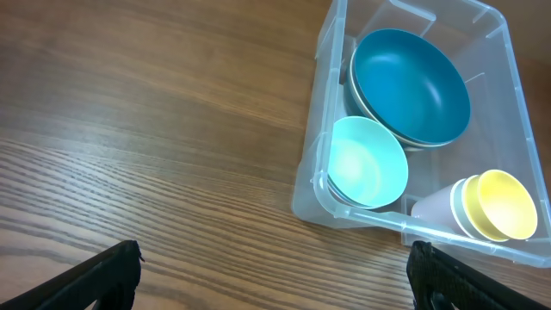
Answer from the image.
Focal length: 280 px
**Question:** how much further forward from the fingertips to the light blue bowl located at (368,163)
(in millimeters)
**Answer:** Around 279 mm.

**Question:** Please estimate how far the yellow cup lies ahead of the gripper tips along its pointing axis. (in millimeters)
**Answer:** Around 174 mm.

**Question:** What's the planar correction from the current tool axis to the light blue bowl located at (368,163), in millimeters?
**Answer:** Right by 129 mm, down by 111 mm.

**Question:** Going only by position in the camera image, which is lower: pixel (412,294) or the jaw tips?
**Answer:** Pixel (412,294).

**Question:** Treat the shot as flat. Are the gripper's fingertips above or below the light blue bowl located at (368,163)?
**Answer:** Below.

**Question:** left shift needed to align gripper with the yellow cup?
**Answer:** Nope.

